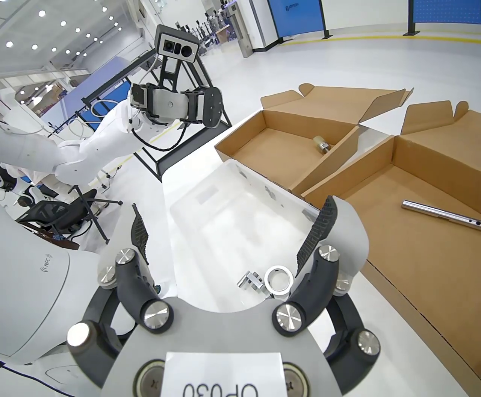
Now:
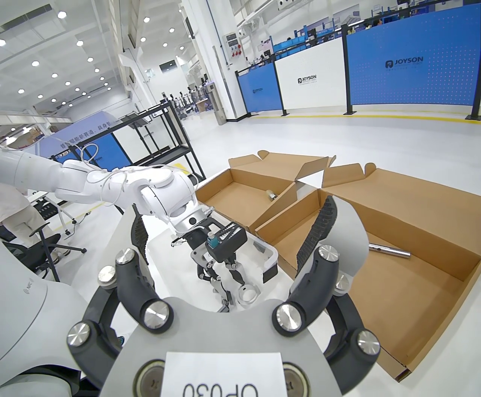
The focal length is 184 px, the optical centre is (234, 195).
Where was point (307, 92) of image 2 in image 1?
[357, 5]
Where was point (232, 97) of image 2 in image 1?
[259, 18]
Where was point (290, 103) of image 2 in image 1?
[333, 22]
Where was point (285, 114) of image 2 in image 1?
[327, 36]
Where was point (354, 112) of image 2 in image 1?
[417, 32]
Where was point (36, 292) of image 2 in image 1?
[56, 267]
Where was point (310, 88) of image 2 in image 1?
[360, 2]
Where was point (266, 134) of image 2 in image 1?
[302, 66]
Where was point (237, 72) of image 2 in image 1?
out of view
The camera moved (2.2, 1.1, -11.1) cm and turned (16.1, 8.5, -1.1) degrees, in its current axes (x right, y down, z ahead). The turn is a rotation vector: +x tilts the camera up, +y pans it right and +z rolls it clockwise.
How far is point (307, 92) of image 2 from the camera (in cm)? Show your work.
Same point in image 1: (357, 5)
Lens distortion: too large to triangulate
Estimated depth ≈ 318.7 cm
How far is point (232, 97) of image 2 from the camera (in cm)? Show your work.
Same point in image 1: (259, 18)
Lens distortion: too large to triangulate
Estimated depth ≈ 413.4 cm
